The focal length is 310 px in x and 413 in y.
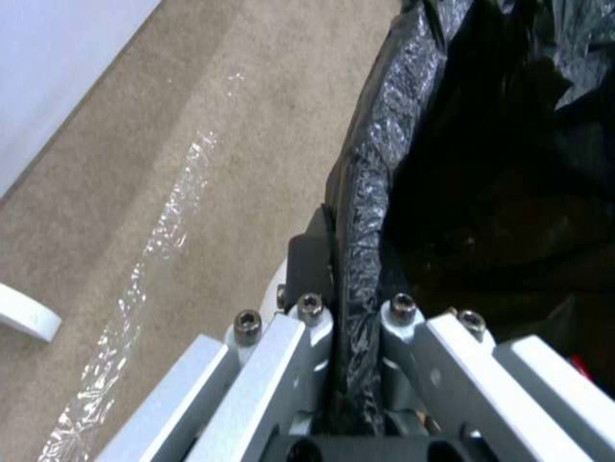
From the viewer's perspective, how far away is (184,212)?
1.783 feet

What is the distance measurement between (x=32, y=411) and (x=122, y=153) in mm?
314

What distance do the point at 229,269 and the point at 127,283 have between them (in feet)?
0.506

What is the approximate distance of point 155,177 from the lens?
54.9cm

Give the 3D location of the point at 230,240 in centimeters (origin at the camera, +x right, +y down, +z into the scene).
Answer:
(-13.6, 1.4, 55.3)

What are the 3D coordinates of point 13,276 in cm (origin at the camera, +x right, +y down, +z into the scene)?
(-40.3, 4.9, 42.3)

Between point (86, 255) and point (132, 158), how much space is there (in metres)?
0.149

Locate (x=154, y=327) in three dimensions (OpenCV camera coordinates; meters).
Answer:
(-0.227, 0.109, 0.461)

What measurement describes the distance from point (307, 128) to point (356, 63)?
0.277 m

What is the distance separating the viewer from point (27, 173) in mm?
472

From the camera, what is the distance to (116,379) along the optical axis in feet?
1.381

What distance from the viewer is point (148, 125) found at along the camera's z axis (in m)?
0.581

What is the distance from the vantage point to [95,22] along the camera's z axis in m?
0.507

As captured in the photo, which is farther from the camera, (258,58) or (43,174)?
(258,58)

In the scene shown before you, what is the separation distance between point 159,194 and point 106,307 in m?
0.164

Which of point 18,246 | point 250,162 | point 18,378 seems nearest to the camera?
point 18,378

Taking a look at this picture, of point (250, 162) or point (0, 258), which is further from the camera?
point (250, 162)

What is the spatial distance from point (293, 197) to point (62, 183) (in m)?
0.389

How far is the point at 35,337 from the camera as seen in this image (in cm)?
40.7

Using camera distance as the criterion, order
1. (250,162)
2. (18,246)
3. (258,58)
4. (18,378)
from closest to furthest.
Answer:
(18,378), (18,246), (250,162), (258,58)

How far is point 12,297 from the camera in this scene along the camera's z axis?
0.377 meters

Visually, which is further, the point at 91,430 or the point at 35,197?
the point at 35,197

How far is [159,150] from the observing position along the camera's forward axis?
1.871 ft
